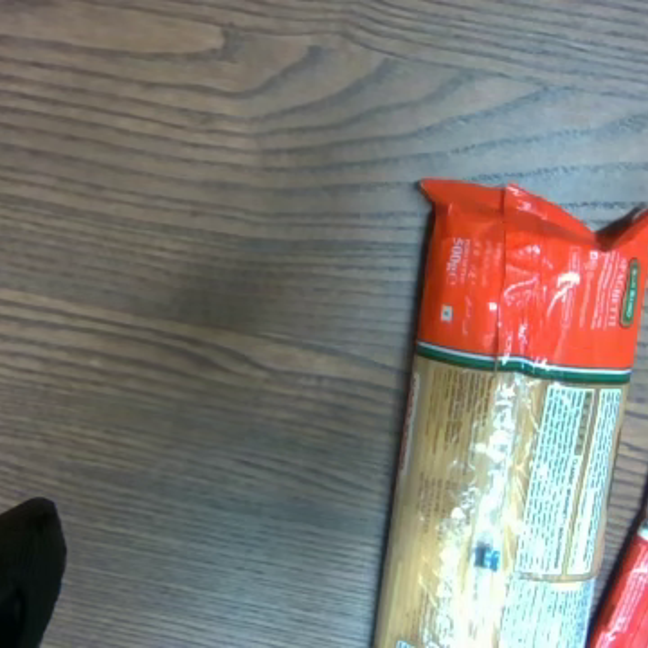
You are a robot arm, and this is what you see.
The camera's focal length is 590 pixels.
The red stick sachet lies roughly 213 mm from the fingertips.
